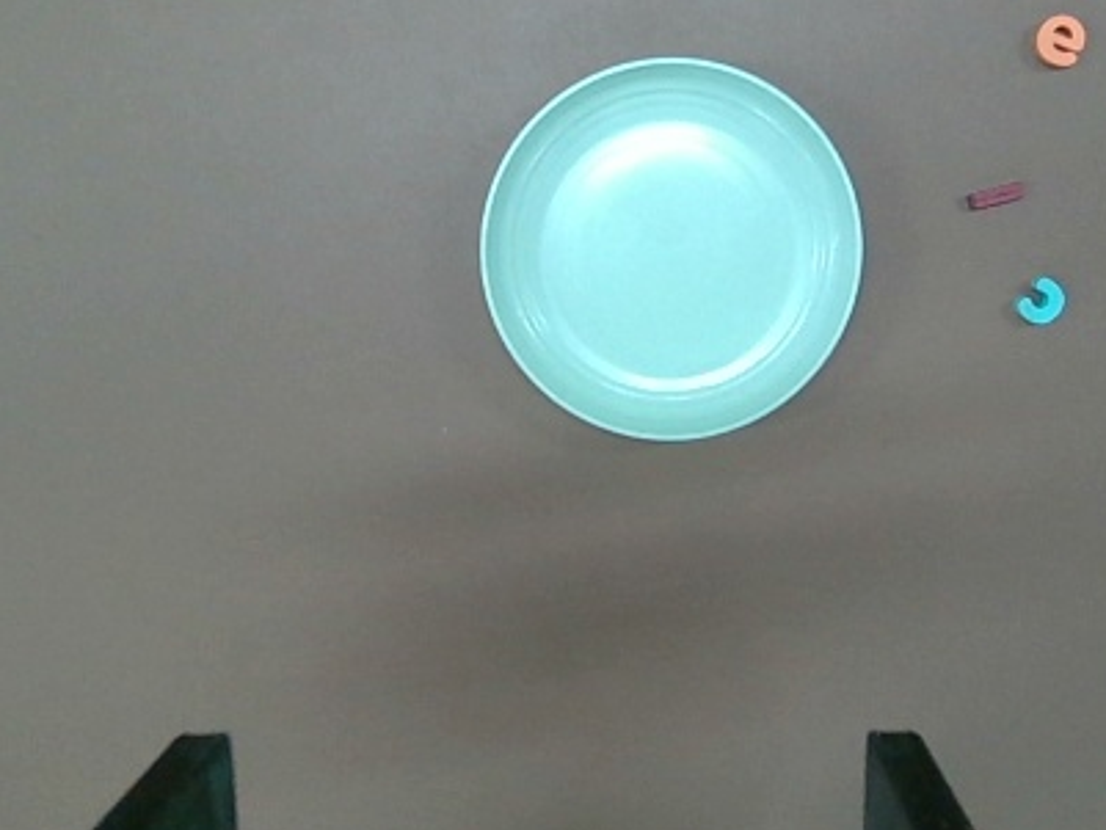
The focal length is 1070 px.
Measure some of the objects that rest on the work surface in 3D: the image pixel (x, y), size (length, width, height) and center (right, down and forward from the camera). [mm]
blue plate: [671, 249], [194, 191, 21], [62, -86, 561] mm

